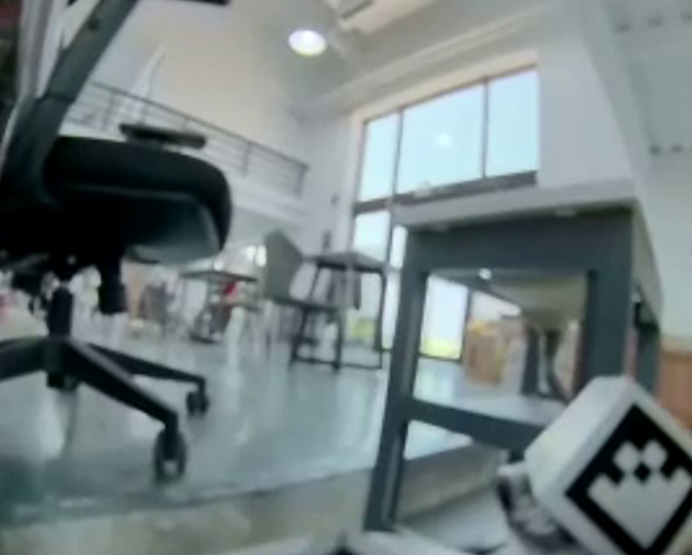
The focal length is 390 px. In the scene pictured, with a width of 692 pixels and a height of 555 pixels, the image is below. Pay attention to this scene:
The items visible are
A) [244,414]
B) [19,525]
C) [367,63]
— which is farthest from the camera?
[367,63]

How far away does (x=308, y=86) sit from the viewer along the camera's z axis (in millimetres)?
7255

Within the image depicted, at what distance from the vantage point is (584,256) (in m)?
0.477

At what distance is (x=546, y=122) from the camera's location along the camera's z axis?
4424 mm

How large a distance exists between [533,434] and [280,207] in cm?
674.2

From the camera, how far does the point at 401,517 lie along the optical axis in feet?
2.215

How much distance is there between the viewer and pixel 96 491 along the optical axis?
37.5 centimetres

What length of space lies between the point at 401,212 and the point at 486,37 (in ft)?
18.593

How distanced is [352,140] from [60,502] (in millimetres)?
6902

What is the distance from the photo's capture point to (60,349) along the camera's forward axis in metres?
0.574

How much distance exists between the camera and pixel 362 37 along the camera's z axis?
631.2cm

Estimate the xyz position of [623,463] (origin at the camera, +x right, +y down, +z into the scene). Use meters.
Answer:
(0.104, 0.064, 0.116)

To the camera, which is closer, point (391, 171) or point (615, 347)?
point (615, 347)

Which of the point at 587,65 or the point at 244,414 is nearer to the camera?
the point at 244,414

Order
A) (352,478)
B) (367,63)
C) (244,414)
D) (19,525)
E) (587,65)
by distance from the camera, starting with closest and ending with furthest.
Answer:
(19,525)
(352,478)
(244,414)
(587,65)
(367,63)

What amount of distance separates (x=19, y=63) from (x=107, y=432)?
23.66 inches

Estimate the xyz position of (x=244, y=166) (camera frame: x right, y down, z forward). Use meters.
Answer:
(-1.686, -1.896, 6.473)

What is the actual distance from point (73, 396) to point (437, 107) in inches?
249.16

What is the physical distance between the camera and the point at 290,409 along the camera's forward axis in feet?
3.560

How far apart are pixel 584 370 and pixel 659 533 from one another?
1.321 ft

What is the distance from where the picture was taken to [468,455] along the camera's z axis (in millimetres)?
913

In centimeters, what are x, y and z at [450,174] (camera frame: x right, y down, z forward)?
(149.9, -151.7, 560.7)

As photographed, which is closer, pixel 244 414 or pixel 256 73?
pixel 244 414
